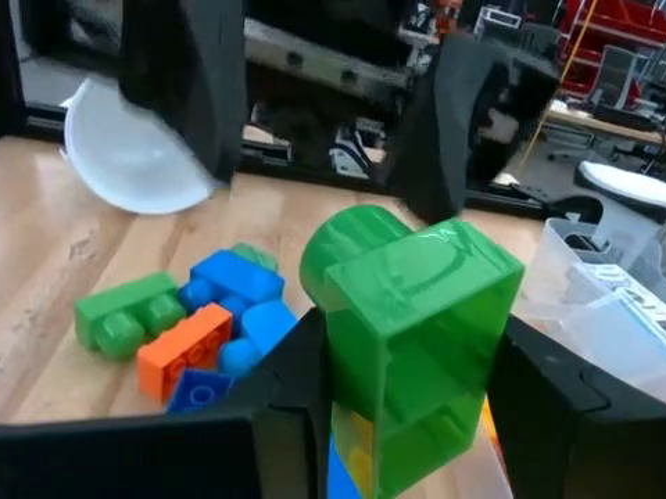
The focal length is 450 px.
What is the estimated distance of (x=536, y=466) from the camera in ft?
0.248

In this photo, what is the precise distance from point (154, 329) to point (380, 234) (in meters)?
0.258

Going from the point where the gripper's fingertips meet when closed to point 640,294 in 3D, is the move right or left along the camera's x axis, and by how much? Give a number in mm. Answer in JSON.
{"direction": "right", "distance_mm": 291}

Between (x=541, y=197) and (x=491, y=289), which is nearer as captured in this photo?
(x=491, y=289)

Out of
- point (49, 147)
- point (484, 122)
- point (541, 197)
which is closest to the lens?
point (484, 122)

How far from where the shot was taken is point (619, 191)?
1.859m

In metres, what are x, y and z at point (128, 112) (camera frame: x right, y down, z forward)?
(-0.205, -0.138, 0.467)

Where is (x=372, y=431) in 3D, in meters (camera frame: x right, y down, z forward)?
(0.008, 0.036, 0.087)

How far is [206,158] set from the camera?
0.339 feet

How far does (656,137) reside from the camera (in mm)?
2113

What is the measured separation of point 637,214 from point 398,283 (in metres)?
2.257

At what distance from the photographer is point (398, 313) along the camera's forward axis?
74mm

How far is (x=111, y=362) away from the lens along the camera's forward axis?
0.985 feet

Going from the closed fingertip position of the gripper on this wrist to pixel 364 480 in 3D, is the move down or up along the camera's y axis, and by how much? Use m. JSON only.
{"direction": "down", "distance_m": 0.034}

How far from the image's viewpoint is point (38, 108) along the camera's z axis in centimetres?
55.3

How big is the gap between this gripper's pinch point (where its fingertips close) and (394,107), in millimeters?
102

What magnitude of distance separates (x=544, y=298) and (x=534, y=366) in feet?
1.385

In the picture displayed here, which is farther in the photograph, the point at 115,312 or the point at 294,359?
the point at 115,312

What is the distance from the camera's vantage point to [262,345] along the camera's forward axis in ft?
0.969

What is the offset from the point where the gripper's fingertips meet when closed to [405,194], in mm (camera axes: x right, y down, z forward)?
(3, -35, 21)

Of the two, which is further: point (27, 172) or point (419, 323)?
point (27, 172)

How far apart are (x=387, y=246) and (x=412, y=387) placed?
27mm

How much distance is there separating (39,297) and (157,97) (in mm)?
259

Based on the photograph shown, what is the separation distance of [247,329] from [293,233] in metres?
0.191

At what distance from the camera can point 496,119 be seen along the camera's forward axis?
18.5 centimetres

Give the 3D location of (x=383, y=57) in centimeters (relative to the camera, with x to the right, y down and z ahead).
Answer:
(1.9, -7.2, 16.8)

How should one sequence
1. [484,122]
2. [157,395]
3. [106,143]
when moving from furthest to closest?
1. [106,143]
2. [157,395]
3. [484,122]
